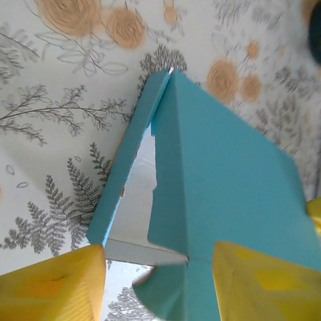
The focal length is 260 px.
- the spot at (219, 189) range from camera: 15.9 centimeters
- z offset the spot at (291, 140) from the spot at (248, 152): 11.3 centimeters
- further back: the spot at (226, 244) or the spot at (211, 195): the spot at (211, 195)
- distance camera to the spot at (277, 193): 22.2 centimeters
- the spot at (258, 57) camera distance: 27.2 centimeters
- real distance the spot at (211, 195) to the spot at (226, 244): 6.4 centimeters
